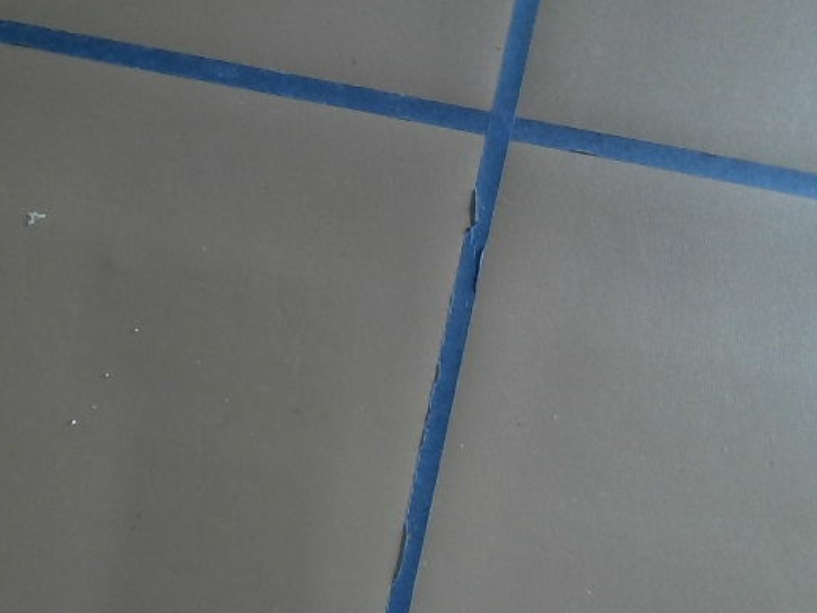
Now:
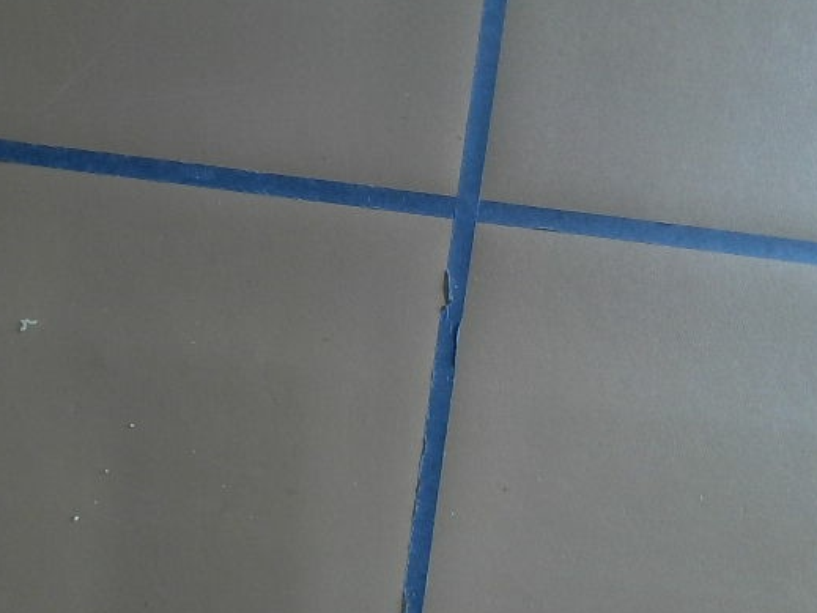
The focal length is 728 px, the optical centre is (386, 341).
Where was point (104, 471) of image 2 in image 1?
[105, 376]
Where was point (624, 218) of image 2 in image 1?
[667, 146]
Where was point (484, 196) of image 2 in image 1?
[520, 113]
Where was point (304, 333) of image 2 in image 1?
[320, 246]
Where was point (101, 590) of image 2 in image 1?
[95, 498]
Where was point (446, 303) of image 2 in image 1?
[471, 224]
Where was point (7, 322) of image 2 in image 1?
[14, 214]
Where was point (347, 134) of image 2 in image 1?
[379, 38]
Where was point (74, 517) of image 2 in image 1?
[72, 421]
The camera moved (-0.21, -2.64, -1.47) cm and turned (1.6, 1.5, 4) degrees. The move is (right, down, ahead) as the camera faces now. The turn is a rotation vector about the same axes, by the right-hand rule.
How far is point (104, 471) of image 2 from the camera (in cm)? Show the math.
In image 1: (105, 376)
Lens distortion: small
Without the rotation = (105, 376) rotated by (-1.6, -1.5, -4) degrees = (86, 417)
Shift in y = 417 - 471 = -54 px
Pixels from centre = 417 - 341 = 76 px
Depth = (focal length * move down - pixels from centre * move ahead) / shift = (728 * (-2.64) - 76 * (-1.47)) / (-54) = (-1921.92 - (-111.72)) / (-54) = -1810.2 / (-54) = 33.5 cm
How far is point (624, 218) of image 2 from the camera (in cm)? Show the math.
In image 1: (667, 146)
Lens distortion: small
Without the rotation = (667, 146) rotated by (-1.6, -1.5, -4) degrees = (630, 151)
Shift in y = 151 - 218 = -67 px
Pixels from centre = 151 - 341 = -190 px
Depth = (focal length * move down - pixels from centre * move ahead) / shift = (728 * (-2.64) - (-190) * (-1.47)) / (-67) = (-1921.92 - 279.3) / (-67) = -2201.22 / (-67) = 32.9 cm
